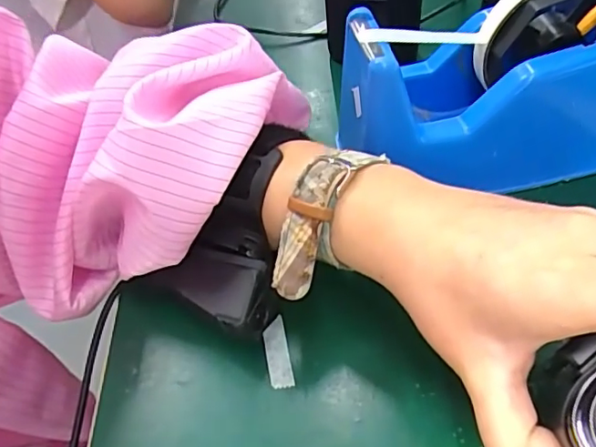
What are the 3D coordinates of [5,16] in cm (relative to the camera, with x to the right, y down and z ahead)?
(-12.9, -9.2, 25.1)

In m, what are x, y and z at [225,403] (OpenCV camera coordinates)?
(-0.031, 0.079, 0.251)

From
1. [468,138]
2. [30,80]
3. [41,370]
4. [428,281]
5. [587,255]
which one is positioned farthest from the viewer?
[41,370]

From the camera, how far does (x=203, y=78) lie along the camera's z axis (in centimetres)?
24.9

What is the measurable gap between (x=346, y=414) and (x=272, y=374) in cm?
3.8

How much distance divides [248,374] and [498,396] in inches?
4.70

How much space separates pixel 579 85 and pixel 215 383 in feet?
0.774

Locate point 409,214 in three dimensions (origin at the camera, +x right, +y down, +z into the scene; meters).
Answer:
(0.042, -0.003, 0.204)

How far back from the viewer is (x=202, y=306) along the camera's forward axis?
0.243 metres

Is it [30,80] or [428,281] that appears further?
[30,80]

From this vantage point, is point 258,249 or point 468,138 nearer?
point 258,249

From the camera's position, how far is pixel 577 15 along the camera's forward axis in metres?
0.274

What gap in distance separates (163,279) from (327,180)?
90 mm

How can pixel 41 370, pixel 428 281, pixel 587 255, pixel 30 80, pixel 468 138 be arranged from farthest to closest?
1. pixel 41 370
2. pixel 468 138
3. pixel 30 80
4. pixel 428 281
5. pixel 587 255

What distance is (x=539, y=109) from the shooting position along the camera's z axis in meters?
0.282

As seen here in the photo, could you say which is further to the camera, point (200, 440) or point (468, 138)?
point (468, 138)

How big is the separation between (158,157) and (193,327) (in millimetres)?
89

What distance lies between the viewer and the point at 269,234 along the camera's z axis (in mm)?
245

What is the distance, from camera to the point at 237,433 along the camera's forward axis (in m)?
0.242

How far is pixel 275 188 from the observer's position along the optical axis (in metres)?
0.239

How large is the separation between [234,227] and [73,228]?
71mm

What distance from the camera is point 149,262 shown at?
0.246m

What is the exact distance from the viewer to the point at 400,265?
0.200 metres
